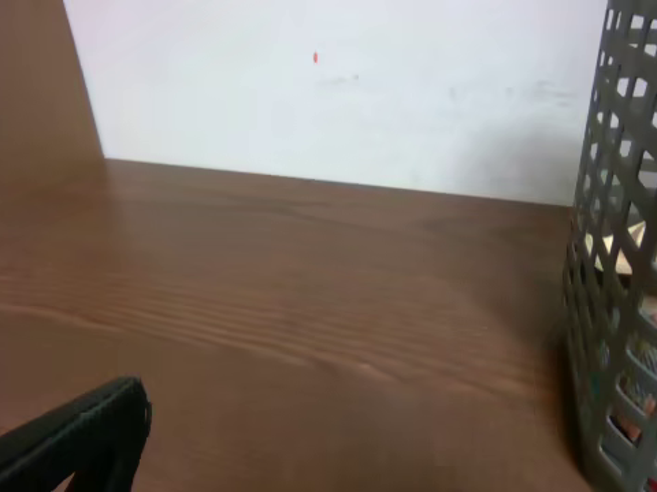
Judging by eye, point x=28, y=339 is 0.368 m from the camera.
Point x=379, y=190 lies at roughly 0.623 m from the camera.
The distance between the lens and point x=219, y=123 is 0.653 m.
The depth at point x=133, y=105 is 0.674 m.
Relative to the camera, point x=451, y=267 sits at a depth of 0.452 m.
